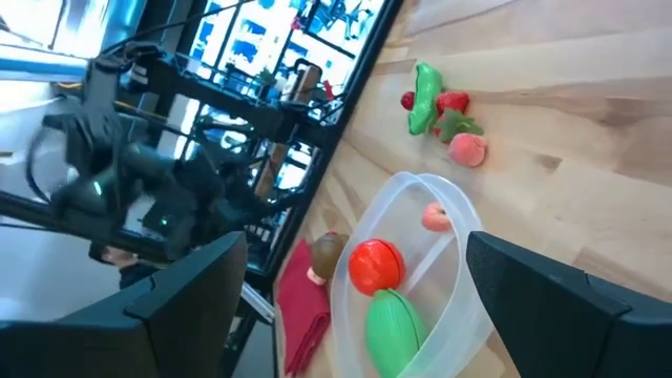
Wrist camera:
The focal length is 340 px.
Query: does the gripper need to shift right to line up with the red strawberry at pixel (x=452, y=100)
Format: JSON
Result: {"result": true}
Query: Looking at the image, does the green pea pod at pixel (x=423, y=116) sit to the right of the end effector? Format: JSON
Result: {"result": true}
Query: how far do the fingers have to go forward to get to the green pea pod at pixel (x=423, y=116)
Give it in millimetres. Format: JSON
Result: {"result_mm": 289}
Query: Estimate how much forward motion is left before the fingertips draw level with the red strawberry at pixel (x=452, y=100). Give it in millimetres. Format: JSON
Result: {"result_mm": 259}
Query: Find how much the red strawberry at pixel (x=452, y=100) is above or below the end effector axis, per the wrist camera. Give it in millimetres. Format: JSON Count down as positive.
Result: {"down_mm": -16}
